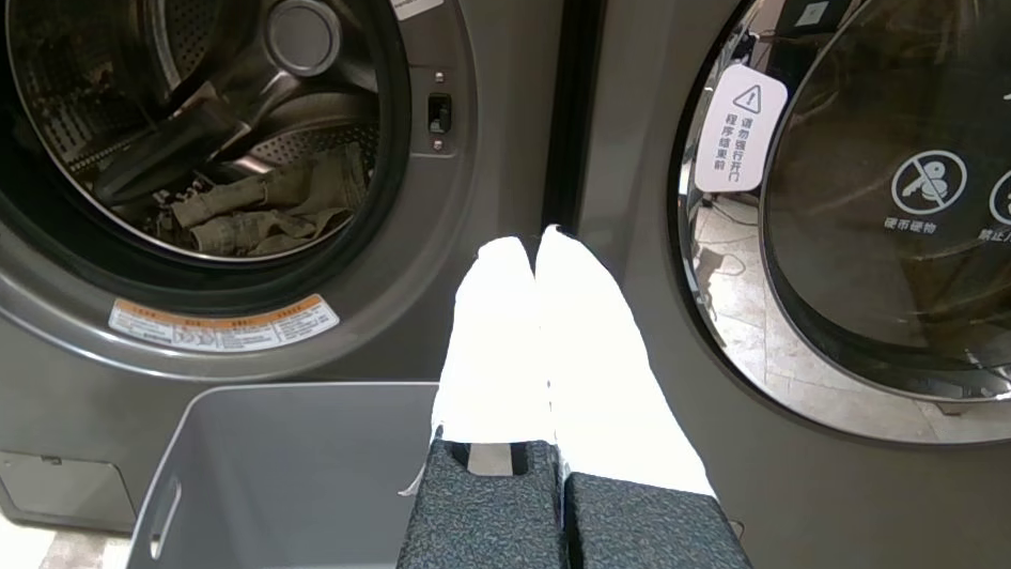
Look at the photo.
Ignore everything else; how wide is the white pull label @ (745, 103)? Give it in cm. approx. 5.3 centimetres
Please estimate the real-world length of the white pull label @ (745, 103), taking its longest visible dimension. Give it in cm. approx. 9.5 centimetres
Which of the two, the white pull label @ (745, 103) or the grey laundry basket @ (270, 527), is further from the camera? the grey laundry basket
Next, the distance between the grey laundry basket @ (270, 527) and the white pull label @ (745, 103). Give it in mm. approx. 679 millimetres
